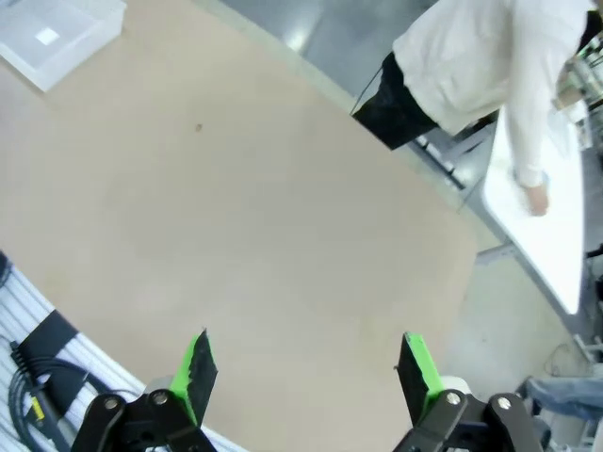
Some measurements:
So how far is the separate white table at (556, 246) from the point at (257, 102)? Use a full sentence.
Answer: The real-world distance between the separate white table at (556, 246) and the point at (257, 102) is approximately 102.4 centimetres.
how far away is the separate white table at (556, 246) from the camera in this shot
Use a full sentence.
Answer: The distance between the lens and the separate white table at (556, 246) is 92.1 centimetres.
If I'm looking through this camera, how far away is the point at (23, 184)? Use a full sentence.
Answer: The estimated depth of the point at (23, 184) from the camera is 38.8 centimetres.
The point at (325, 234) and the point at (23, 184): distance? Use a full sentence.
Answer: distance from the point at (325, 234) to the point at (23, 184) is roughly 49.6 centimetres
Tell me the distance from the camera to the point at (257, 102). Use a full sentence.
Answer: Looking through the camera, the point at (257, 102) is about 57.9 centimetres away.
